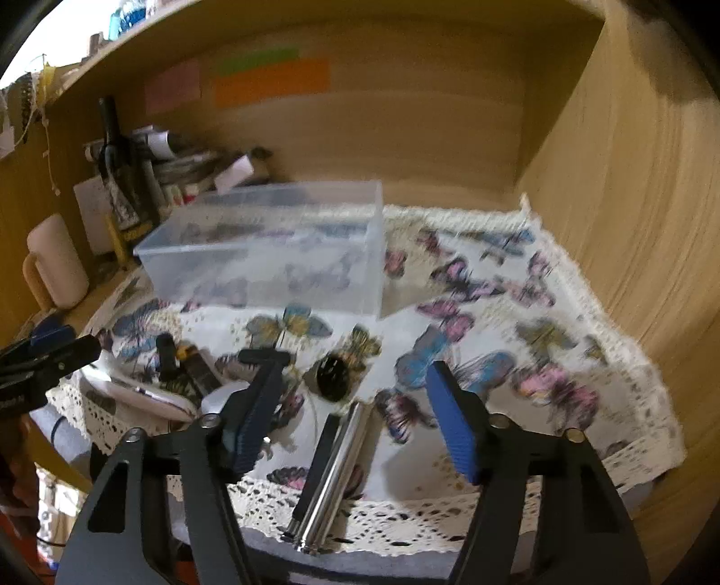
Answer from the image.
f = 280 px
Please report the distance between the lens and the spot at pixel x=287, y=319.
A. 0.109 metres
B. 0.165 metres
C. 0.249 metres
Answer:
C
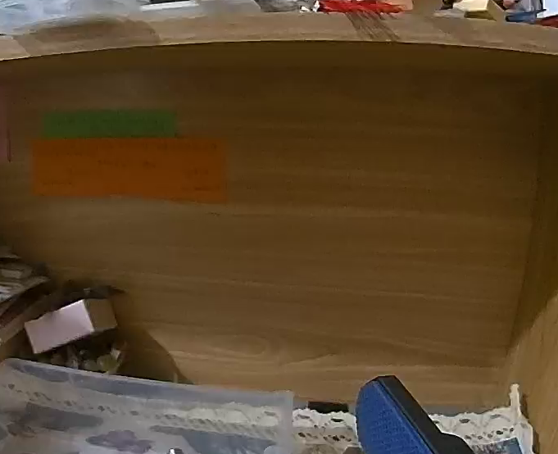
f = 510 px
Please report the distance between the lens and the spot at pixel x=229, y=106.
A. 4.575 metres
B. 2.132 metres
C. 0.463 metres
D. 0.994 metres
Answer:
C
